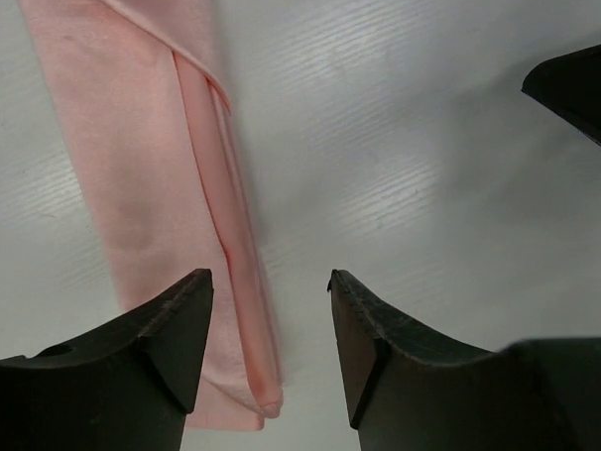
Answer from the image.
gripper tip distance to the cloth at (130, 65): 137 millimeters.
